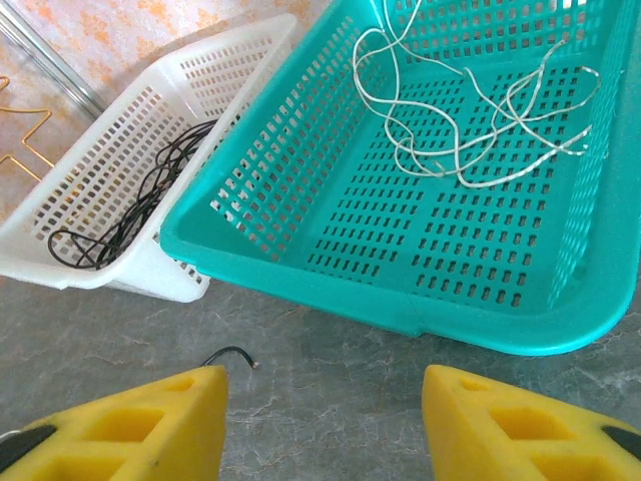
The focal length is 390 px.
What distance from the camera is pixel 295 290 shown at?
18.6 cm

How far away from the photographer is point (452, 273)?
0.269 metres

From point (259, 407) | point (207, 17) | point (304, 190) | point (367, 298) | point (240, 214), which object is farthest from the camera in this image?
point (207, 17)

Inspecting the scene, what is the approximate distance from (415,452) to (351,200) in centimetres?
21.0

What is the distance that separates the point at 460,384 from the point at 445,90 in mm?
371

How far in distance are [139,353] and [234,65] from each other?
14.06 inches

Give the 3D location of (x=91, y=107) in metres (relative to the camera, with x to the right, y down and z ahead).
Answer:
(-0.451, -0.251, 0.752)

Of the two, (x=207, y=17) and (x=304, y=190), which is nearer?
(x=304, y=190)

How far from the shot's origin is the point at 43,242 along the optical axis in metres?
0.431

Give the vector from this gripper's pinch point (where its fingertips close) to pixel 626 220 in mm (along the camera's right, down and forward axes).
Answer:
(107, -41, 44)

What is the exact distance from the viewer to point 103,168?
48.5 cm

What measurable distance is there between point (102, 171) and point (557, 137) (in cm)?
49.1

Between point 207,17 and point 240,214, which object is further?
point 207,17

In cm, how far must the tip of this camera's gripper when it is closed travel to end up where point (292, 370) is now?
20.0

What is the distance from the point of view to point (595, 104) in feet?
0.862

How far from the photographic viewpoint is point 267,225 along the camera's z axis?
1.064 feet

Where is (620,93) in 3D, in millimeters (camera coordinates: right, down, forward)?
(136, -66, 178)

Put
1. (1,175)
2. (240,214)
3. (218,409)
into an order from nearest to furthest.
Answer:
(218,409) → (240,214) → (1,175)

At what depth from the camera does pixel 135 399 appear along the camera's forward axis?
73mm

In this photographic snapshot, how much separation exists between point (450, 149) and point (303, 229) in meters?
0.144

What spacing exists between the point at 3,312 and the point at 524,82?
2.247ft

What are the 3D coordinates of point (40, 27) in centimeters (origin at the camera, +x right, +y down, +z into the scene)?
(-48.1, -35.5, 65.8)

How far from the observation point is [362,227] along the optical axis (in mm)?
329

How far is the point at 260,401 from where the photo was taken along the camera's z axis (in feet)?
0.913

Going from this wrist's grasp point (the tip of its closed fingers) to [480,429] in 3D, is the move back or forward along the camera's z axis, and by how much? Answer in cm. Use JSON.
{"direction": "back", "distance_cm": 3.0}

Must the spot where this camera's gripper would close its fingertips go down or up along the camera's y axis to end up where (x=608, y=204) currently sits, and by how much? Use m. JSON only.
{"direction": "up", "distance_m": 0.047}

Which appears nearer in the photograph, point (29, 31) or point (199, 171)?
point (199, 171)
